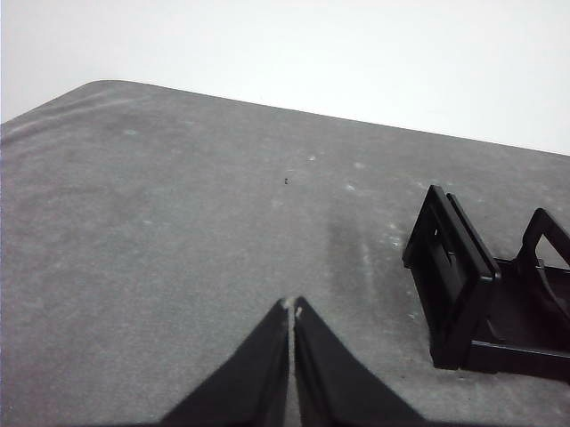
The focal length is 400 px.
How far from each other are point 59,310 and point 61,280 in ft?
0.10

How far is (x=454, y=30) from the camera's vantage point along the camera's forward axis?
0.63 meters

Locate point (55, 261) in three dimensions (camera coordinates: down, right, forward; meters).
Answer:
(0.036, -0.177, 0.305)

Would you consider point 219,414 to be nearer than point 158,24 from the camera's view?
Yes

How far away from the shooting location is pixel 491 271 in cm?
24.0

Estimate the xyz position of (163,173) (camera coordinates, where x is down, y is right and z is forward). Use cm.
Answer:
(-4.6, -14.2, 44.8)

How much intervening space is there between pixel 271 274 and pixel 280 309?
215 mm

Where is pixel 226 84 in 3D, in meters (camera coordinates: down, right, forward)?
(-0.223, -0.112, 0.698)

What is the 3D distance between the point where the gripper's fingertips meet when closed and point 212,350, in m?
0.15

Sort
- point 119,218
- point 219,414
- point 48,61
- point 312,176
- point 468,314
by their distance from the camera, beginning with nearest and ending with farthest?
point 219,414, point 468,314, point 119,218, point 312,176, point 48,61

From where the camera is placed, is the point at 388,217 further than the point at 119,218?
Yes

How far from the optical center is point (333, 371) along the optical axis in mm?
81

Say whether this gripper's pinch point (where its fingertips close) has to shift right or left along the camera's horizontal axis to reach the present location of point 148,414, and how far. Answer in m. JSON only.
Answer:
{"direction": "left", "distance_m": 0.077}

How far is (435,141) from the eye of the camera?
67.9 centimetres

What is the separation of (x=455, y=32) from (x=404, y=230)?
388 mm

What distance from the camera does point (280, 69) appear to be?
2.221 ft

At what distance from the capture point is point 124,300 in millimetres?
283

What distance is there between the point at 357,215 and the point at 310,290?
0.454 feet

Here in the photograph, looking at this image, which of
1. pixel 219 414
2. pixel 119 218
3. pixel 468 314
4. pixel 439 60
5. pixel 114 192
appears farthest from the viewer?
pixel 439 60

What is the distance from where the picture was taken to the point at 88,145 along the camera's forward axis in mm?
481

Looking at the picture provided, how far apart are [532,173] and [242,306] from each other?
53.0 centimetres

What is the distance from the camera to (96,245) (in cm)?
32.9

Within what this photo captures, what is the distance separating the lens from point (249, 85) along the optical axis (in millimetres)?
695

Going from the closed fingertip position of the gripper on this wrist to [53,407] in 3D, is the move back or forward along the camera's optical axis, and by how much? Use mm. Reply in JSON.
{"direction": "forward", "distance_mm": 89}

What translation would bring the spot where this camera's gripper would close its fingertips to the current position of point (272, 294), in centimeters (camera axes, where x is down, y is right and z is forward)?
(3.2, -1.5, 18.6)

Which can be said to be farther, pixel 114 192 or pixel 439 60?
pixel 439 60

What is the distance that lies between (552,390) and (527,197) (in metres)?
0.34
